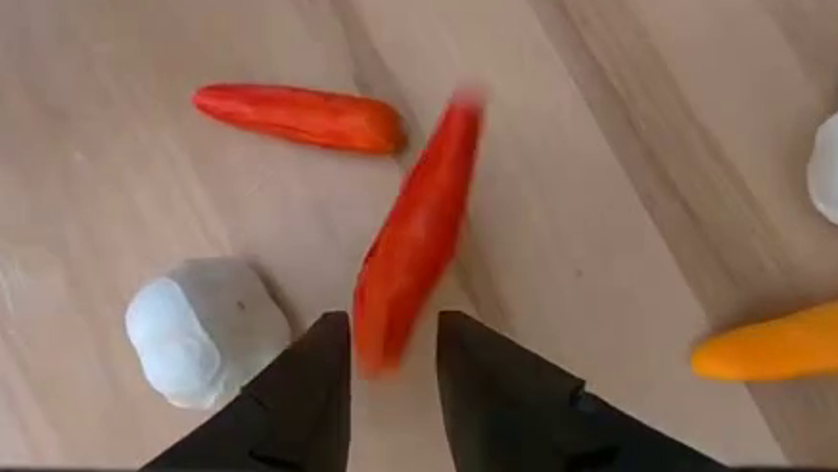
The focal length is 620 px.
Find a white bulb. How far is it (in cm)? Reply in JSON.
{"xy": [204, 330], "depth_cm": 13.3}
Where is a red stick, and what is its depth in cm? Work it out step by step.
Position in the image: (417, 235)
Edges: (357, 360), (484, 106)
Size in pixels = √((484 − 357)² + (360 − 106)²) = 284 px
Real size ≈ 7.0 cm
Distance = focal length × real size ÷ size in pixels = 620 × 7.0 ÷ 284 = 15.3 cm
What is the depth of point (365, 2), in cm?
15.8
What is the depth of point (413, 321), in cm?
15.0
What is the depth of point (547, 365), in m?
0.082
